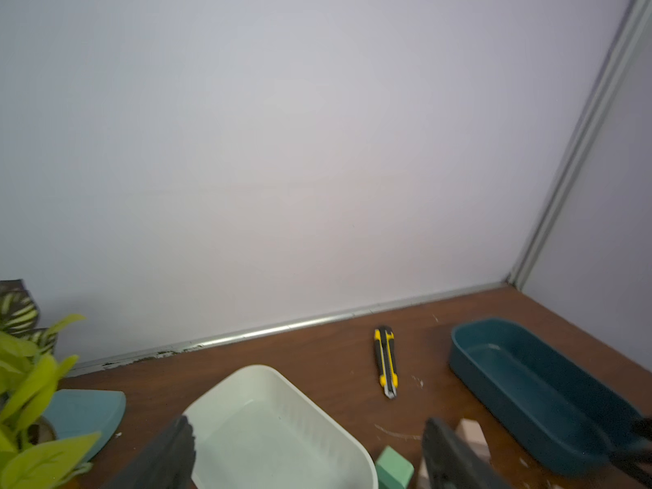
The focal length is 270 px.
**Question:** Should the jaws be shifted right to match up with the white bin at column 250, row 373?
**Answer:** nope

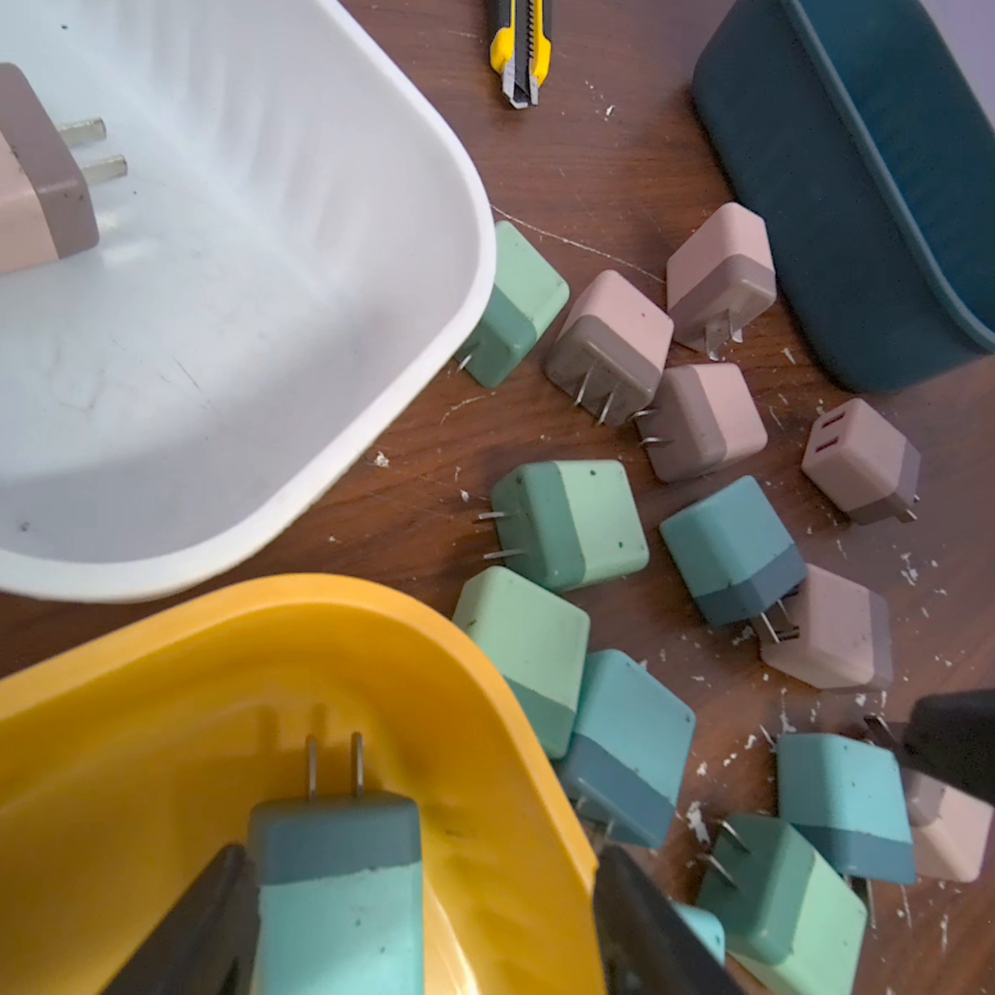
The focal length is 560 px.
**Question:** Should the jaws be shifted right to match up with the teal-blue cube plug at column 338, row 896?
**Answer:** nope

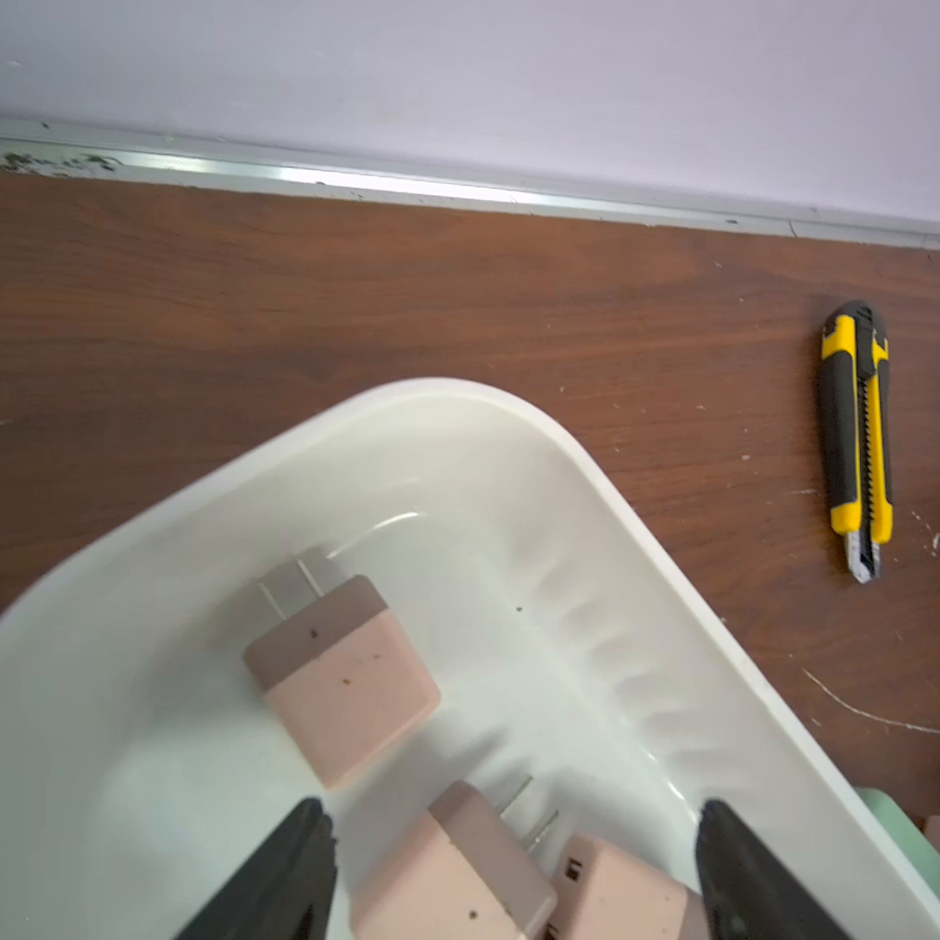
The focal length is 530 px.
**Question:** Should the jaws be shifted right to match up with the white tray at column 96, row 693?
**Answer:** nope

